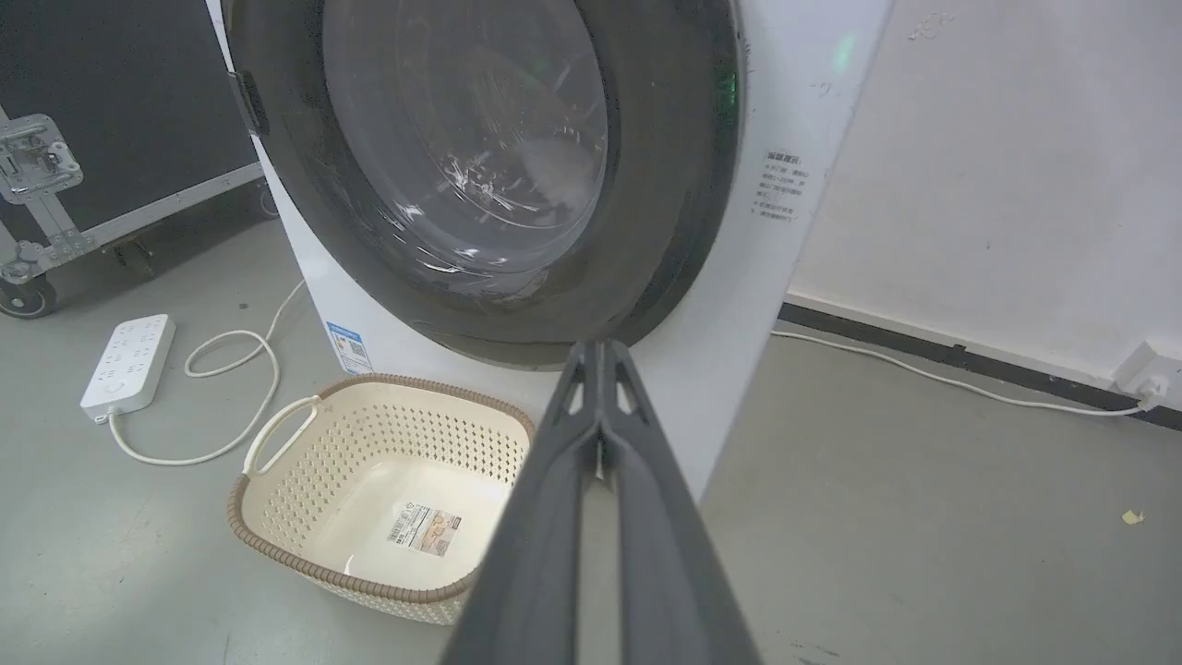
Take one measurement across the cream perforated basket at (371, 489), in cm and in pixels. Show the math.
Real span ≈ 25.6 cm
Endpoints: (330, 591), (417, 380)
Apparent span = sqrt((417 - 330)^2 + (591 - 380)^2) = 228 px
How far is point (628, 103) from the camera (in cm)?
29.6
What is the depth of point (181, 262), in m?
1.067
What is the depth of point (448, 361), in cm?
60.3
